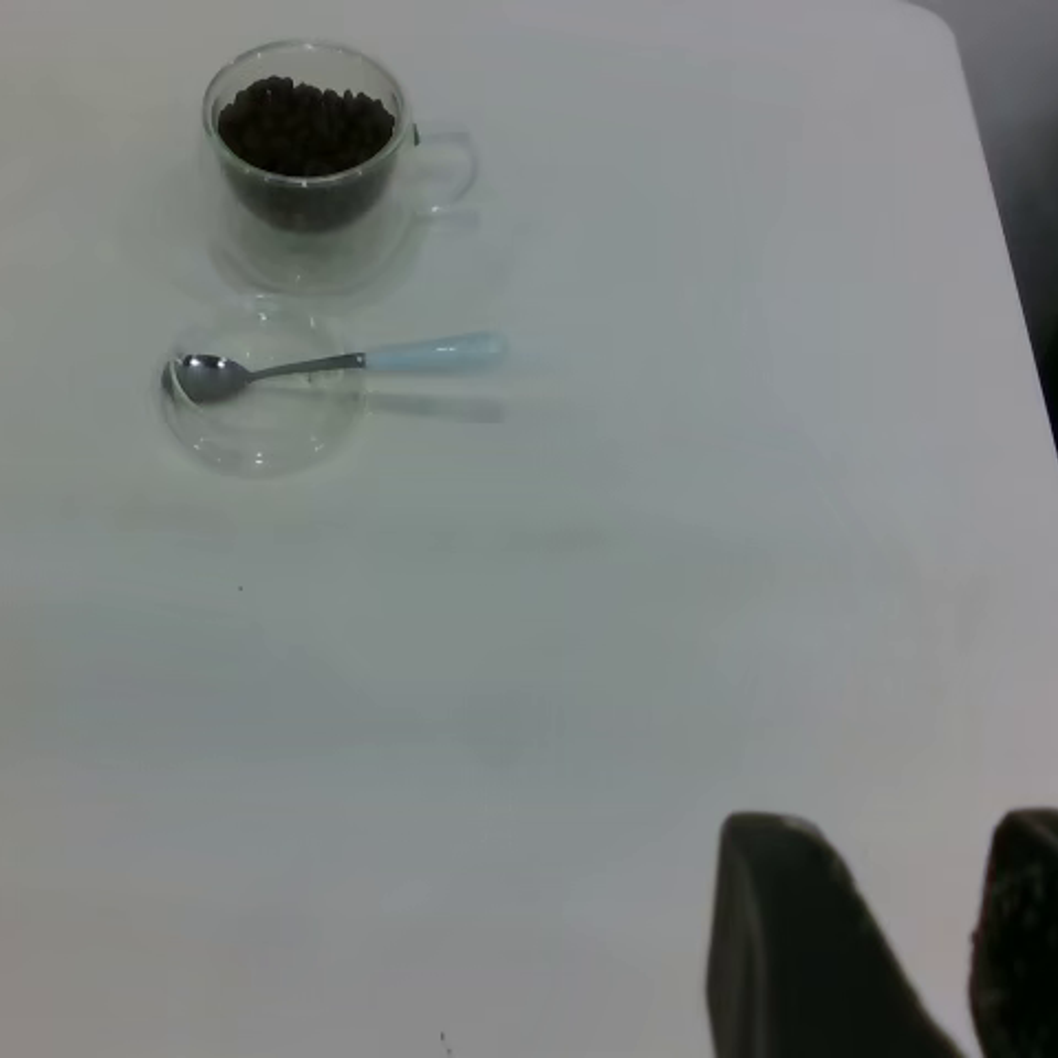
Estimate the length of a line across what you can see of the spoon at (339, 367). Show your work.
Physical span: about 15.1 cm
Edge pixels: (161, 380), (502, 356)
Span in the image = sqrt((502 - 161)^2 + (380 - 356)^2) = 342 px
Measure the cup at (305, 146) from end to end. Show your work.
Physical span: about 11.1 cm
Edge pixels: (232, 60), (394, 252)
Span in the image = sqrt((394 - 232)^2 + (252 - 60)^2) = 251 px
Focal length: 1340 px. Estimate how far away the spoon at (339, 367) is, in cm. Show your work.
Depth = focal length * physical span / span in the image = 1340 * 15.1 / 342 = 59.2 cm
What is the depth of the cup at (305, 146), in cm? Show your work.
Depth = focal length * physical span / span in the image = 1340 * 11.1 / 251 = 59.3 cm
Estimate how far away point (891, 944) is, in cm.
46.7
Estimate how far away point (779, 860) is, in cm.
11.2
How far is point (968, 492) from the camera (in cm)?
56.6
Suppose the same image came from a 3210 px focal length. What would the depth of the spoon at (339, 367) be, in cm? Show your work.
Depth = focal length * physical span / span in the image = 3210 * 15.1 / 342 = 141.7 cm
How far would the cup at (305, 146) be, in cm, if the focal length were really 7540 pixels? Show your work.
Depth = focal length * physical span / span in the image = 7540 * 11.1 / 251 = 333.4 cm
